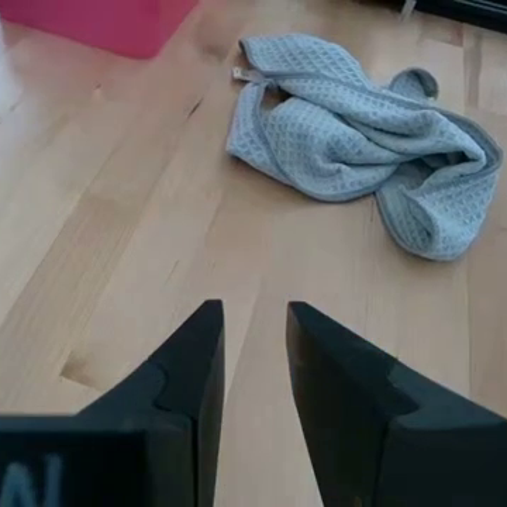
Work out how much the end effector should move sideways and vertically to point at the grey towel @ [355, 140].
10.6 centimeters right; 1.5 centimeters up

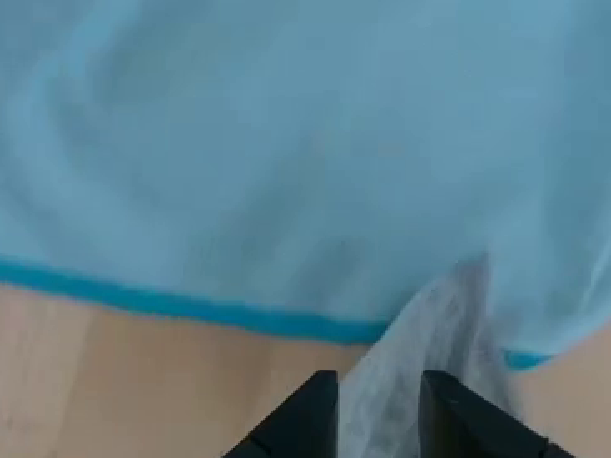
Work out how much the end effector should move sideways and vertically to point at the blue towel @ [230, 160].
3.6 centimeters left; 4.2 centimeters up

